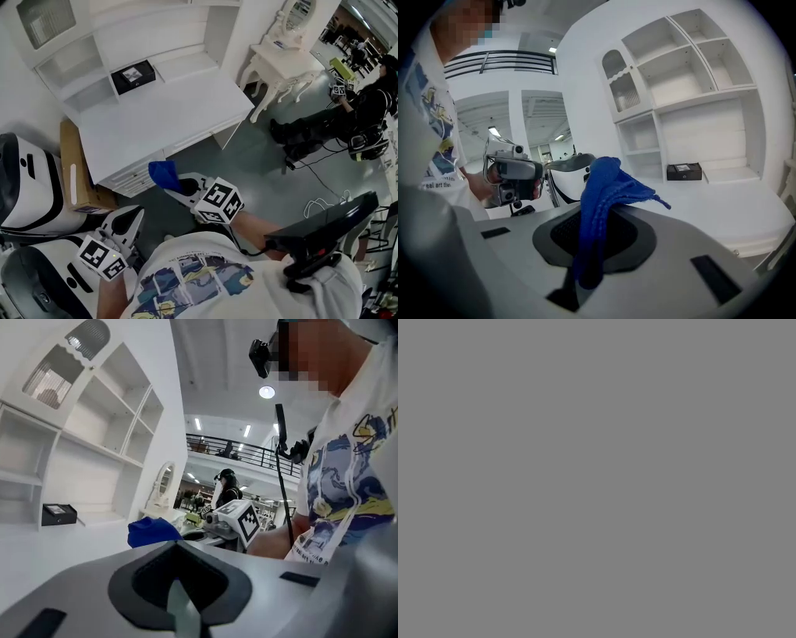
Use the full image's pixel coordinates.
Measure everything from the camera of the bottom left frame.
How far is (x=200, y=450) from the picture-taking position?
18.175 ft

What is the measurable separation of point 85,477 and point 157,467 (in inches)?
42.86

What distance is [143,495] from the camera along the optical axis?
1474 mm

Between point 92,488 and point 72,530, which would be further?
point 92,488

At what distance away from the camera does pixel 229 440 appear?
5512 mm

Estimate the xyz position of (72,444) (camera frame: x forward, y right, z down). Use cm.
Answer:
(48.3, -79.3, -23.5)

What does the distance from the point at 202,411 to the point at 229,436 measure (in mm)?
1694

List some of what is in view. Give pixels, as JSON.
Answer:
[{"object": "arched hutch door", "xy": [53, 378]}]

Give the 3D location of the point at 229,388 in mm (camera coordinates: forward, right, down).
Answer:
(4528, 1438, -3898)

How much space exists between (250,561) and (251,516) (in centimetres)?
16.2

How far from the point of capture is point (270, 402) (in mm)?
4163

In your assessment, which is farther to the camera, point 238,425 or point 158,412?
point 238,425

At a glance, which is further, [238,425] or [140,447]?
[238,425]

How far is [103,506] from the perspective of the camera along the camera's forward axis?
2.703ft

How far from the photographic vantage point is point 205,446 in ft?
18.45

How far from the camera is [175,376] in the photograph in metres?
1.53

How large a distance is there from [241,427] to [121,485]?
5822mm

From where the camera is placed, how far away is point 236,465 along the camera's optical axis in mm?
5074
